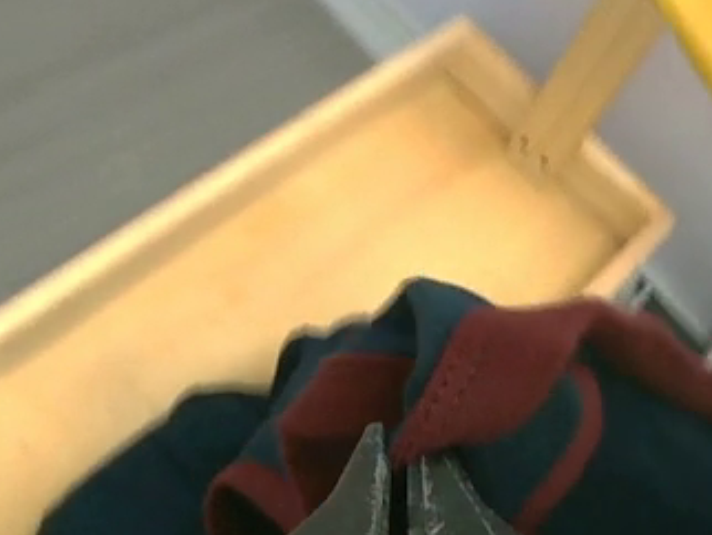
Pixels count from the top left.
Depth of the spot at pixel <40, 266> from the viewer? 568 mm, roughly.
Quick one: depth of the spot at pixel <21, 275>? It's about 562 mm away.
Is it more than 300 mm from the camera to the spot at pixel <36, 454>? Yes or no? Yes
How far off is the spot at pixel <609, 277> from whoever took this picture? About 618 mm from the camera.
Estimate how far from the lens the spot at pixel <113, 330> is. That's 551 mm.
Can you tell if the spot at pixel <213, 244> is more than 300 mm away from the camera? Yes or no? Yes
